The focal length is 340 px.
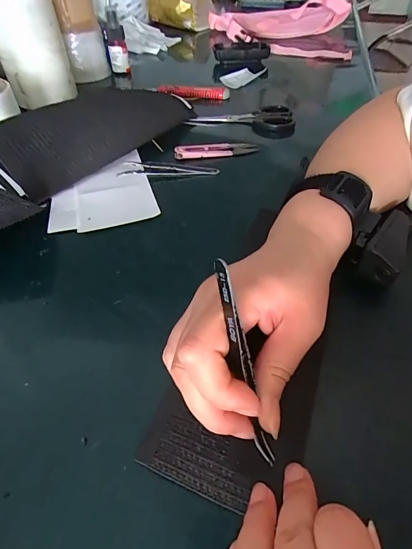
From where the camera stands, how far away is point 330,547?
0.118 m

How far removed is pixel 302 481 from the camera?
0.169 metres

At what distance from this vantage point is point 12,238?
31.3 centimetres

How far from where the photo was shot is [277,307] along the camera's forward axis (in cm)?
18.3

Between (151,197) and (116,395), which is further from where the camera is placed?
(151,197)

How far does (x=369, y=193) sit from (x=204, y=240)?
141mm

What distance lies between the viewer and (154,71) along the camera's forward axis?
71.7cm

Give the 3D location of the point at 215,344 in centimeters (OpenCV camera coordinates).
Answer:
(0.5, 3.2, 16.0)

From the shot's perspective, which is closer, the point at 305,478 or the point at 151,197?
the point at 305,478

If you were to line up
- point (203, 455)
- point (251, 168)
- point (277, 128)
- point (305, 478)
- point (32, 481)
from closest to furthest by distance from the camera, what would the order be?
1. point (305, 478)
2. point (203, 455)
3. point (32, 481)
4. point (251, 168)
5. point (277, 128)

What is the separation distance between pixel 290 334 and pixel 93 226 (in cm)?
21.9

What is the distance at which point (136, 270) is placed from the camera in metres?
0.294

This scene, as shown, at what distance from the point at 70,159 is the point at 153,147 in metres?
0.107

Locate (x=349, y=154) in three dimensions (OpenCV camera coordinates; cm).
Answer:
(11.8, -9.9, 26.5)

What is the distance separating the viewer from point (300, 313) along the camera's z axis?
0.187 metres

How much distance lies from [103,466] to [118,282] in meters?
0.139

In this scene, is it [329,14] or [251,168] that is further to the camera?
[329,14]

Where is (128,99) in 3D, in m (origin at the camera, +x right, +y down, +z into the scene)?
(-0.107, -0.241, 0.453)

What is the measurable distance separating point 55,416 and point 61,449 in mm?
25

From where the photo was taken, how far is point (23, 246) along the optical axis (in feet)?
1.019

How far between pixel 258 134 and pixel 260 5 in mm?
842

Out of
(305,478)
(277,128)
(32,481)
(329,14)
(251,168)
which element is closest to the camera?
(305,478)

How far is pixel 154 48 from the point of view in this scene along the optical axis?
663mm
